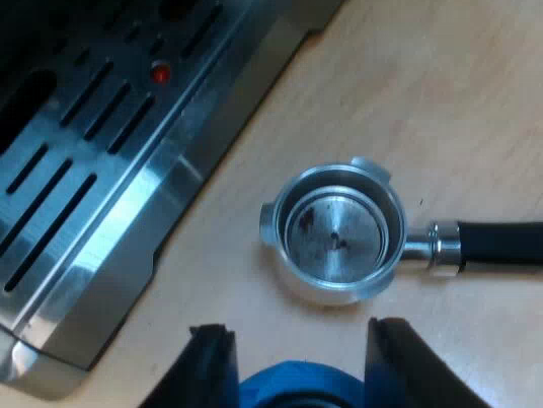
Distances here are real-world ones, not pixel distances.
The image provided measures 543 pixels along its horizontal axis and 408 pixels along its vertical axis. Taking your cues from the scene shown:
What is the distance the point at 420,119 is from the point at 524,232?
0.094m

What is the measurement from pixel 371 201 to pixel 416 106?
0.317 ft

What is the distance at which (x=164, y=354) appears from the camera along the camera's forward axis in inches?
12.61

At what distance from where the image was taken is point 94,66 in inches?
12.80

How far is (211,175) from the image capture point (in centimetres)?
35.6

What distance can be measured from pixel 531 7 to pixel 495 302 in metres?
0.182

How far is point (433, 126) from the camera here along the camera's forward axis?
0.349m

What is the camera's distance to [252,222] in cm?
34.2

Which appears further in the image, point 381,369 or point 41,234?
point 41,234

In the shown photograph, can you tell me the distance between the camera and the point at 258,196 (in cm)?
34.7

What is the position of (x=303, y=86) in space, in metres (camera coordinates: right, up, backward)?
(0.019, 0.070, -0.370)

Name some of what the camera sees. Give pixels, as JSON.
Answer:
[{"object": "blue tamper", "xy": [296, 388]}]

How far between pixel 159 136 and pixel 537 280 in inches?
7.97

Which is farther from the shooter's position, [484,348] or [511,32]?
[511,32]

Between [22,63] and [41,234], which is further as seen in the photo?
[22,63]

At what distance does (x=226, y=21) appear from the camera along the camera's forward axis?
1.062 feet

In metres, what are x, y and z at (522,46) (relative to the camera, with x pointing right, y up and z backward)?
(0.145, 0.091, -0.361)

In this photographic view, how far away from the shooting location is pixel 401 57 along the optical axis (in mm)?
369
